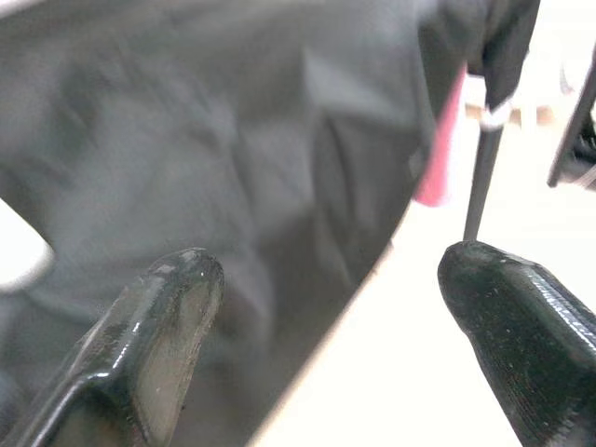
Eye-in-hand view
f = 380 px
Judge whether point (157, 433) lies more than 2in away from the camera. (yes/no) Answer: Yes
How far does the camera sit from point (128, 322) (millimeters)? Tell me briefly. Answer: Looking through the camera, point (128, 322) is about 64mm away.
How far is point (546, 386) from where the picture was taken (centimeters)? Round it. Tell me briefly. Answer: Point (546, 386) has a depth from the camera of 6cm.
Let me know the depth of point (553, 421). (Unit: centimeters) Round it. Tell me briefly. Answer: The distance between the lens and point (553, 421) is 6cm.
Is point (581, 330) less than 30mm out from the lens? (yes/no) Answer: No
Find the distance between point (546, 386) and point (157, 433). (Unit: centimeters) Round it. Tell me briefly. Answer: Going straight from point (546, 386) to point (157, 433) covers 7cm.
